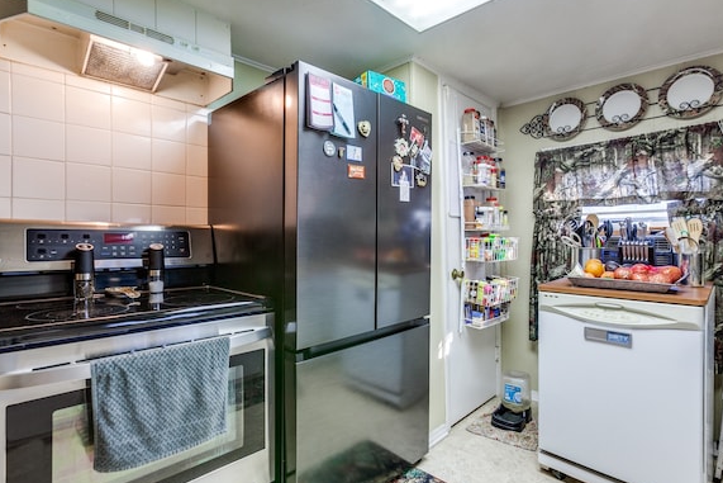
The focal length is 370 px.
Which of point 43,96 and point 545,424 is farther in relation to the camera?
point 545,424

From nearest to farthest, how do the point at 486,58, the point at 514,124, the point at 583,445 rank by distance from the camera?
the point at 583,445
the point at 486,58
the point at 514,124

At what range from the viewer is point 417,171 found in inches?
75.0

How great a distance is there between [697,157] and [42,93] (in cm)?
325

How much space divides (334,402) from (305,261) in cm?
60

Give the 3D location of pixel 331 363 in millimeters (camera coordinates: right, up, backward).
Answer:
(-123, -499, -1524)

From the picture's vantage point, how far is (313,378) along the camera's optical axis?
147 centimetres

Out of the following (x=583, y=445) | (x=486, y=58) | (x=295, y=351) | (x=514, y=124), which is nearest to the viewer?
(x=295, y=351)

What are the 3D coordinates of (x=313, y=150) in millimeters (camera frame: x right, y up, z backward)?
(-185, 353, -1454)

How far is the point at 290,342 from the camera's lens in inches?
56.7

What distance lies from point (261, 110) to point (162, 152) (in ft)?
1.95

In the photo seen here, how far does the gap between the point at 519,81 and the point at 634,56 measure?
640mm

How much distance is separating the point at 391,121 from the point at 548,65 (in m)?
1.22

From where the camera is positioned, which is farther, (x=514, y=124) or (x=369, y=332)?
(x=514, y=124)

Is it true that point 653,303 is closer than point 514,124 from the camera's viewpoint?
Yes

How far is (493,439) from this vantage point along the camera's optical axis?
227 cm

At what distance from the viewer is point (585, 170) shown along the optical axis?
250 cm

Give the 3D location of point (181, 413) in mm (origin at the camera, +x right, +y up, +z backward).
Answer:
(-561, -540, -1179)

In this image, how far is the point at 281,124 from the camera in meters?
1.47

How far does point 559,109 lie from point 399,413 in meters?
2.33

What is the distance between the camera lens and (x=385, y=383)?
1.74m

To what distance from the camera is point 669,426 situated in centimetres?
154

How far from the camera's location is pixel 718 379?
2.08 metres
